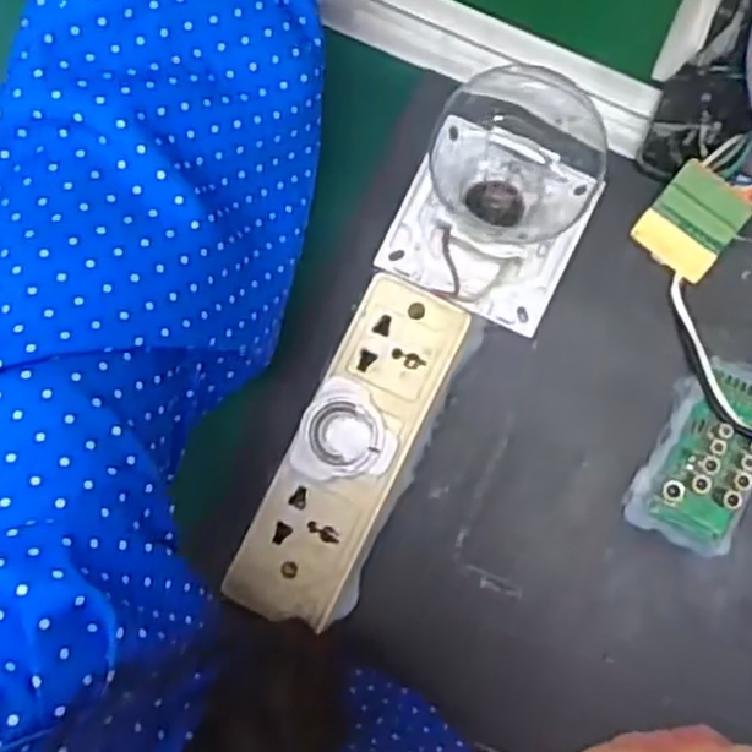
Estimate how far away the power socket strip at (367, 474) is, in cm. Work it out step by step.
Edge pixels: (430, 291), (272, 620)
Actual size: about 17.5 cm
Size in pixels = sqrt((430 - 272)^2 + (620 - 291)^2) = 365 px
Focal length: about 900 px
Depth = focal length * actual size / size in pixels = 900 * 17.5 / 365 = 43.2 cm
